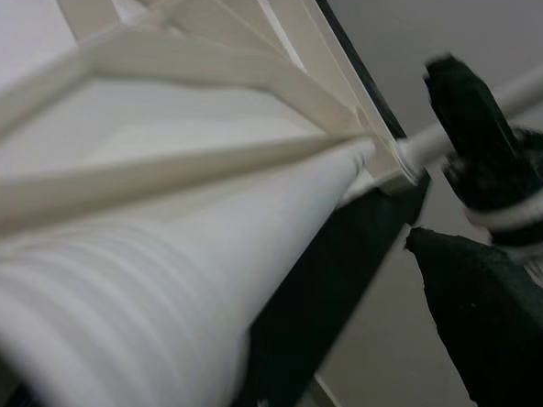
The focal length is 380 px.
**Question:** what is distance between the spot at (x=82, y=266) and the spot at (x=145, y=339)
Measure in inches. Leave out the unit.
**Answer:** 0.7

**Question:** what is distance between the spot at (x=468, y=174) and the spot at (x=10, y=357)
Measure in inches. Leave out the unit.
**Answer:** 10.8

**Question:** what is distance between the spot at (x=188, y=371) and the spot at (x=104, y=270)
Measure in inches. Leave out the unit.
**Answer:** 1.0

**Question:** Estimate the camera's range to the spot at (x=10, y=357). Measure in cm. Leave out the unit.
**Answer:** 5.4

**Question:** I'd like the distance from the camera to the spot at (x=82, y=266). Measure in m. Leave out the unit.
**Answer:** 0.067

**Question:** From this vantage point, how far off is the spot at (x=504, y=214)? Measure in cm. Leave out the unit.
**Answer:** 26.1

